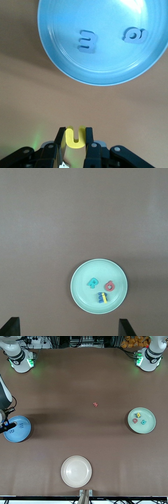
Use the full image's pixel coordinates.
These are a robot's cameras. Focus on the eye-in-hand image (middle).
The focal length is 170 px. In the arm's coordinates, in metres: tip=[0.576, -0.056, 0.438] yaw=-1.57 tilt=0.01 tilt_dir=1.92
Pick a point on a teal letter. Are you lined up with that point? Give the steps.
Teal letter: at (92, 282)
Spot straight below the gripper: (78, 270)
Offset right in the picture: about 0.049 m
Offset up in the picture: about -0.048 m
Picture right, in the arm's axes = (cos(yaw), sin(yaw)) = (cos(-1.57), sin(-1.57)) = (0.001, -1.000)
Picture up, in the arm's axes = (-sin(yaw), cos(yaw)) = (1.000, 0.001)
Move = offset right * picture right + offset up * picture up = 0.049 * (0.001, -1.000) + (-0.048) * (1.000, 0.001) = (-0.048, -0.049) m
New position = tip + move = (0.576, -0.056) + (-0.048, -0.049) = (0.528, -0.105) m
Distance to move = sqrt((-0.048)^2 + (-0.049)^2) = 0.069 m
Lined up (within 0.02 m)? 0.069 >= 0.02, so no
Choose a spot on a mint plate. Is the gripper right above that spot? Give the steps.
Mint plate: at (83, 292)
Spot straight below the gripper: (78, 270)
Offset right in the picture: about 0.014 m
Offset up in the picture: about -0.084 m
Picture right, in the arm's axes = (cos(yaw), sin(yaw)) = (cos(-1.57), sin(-1.57)) = (0.001, -1.000)
Picture up, in the arm's axes = (-sin(yaw), cos(yaw)) = (1.000, 0.001)
Move = offset right * picture right + offset up * picture up = 0.014 * (0.001, -1.000) + (-0.084) * (1.000, 0.001) = (-0.084, -0.014) m
New position = tip + move = (0.576, -0.056) + (-0.084, -0.014) = (0.492, -0.070) m
Distance to move = sqrt((-0.084)^2 + (-0.014)^2) = 0.085 m
Lined up (within 0.02 m)? 0.085 >= 0.02, so no
